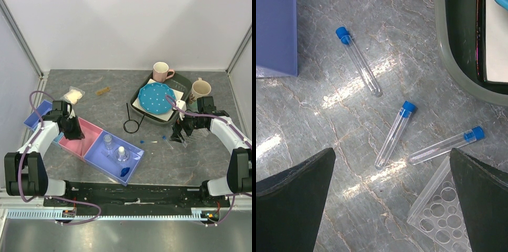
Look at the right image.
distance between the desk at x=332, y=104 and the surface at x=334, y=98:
0.8 centimetres
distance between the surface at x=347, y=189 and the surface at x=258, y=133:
14.4 centimetres
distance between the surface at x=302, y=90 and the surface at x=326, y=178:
16.5 centimetres
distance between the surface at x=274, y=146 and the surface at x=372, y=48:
18.2 centimetres
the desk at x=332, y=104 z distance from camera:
25.5 centimetres
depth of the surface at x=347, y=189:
25.6 centimetres
